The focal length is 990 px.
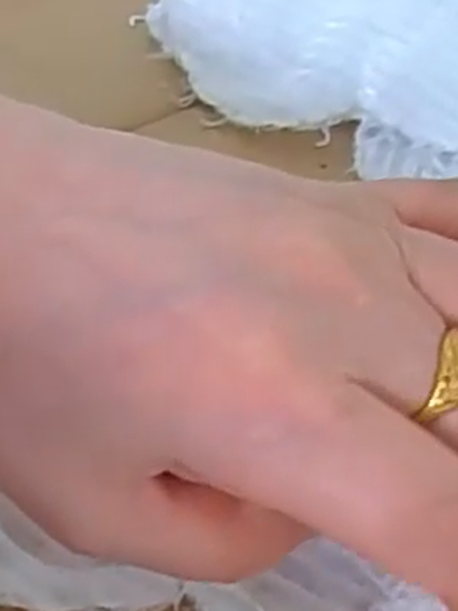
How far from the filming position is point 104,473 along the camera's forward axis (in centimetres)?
16.5

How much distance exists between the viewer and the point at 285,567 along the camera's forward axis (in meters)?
0.217

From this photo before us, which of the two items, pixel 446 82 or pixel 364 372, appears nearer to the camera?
pixel 364 372

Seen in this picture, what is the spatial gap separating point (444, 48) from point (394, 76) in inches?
0.71

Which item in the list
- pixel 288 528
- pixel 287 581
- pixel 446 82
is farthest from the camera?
pixel 446 82

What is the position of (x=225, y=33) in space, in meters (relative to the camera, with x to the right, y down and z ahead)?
(-0.001, -0.095, 0.341)

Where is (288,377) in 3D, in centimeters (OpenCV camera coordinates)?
(0.9, 1.1, 14.7)

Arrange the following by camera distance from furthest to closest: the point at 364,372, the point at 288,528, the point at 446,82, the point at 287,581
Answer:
the point at 446,82
the point at 287,581
the point at 288,528
the point at 364,372

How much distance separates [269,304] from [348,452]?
0.082 ft

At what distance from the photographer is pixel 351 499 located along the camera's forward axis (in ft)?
0.489

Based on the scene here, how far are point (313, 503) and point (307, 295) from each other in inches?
1.25

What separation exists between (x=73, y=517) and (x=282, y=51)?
0.677 feet

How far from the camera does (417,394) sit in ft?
0.526

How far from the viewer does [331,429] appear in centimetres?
14.8

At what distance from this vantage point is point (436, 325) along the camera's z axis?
0.167 m

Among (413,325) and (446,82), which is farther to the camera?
(446,82)

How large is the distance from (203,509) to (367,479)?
0.039 meters

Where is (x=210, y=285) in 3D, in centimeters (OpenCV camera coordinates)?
(-0.3, -0.3, 15.6)

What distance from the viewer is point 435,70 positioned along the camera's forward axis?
0.315 m

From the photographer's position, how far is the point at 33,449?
0.169m

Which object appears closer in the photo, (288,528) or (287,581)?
(288,528)

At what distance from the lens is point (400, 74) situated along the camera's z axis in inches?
12.52
